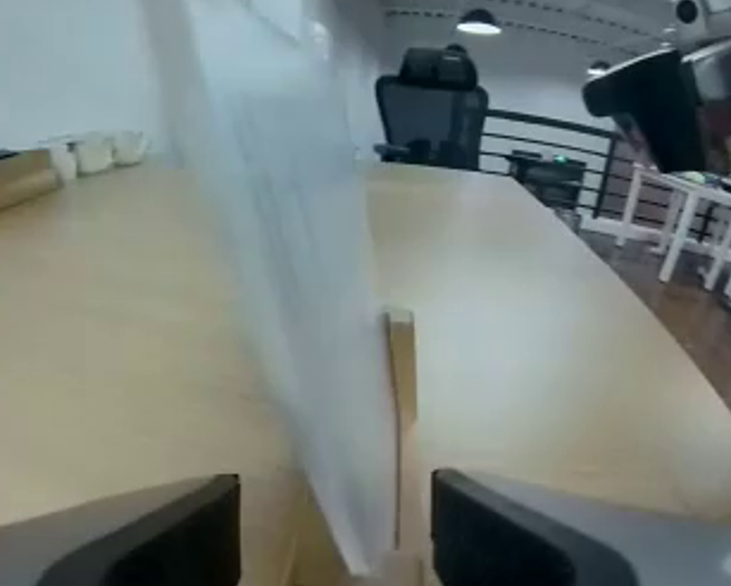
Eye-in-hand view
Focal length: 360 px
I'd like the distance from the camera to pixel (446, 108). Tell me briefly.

Somewhere near 144 cm.

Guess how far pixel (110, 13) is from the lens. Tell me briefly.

Around 63 cm.

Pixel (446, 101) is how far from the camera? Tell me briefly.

Close to 143 cm.

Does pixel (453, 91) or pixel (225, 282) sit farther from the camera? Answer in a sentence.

Pixel (453, 91) is the farther one.

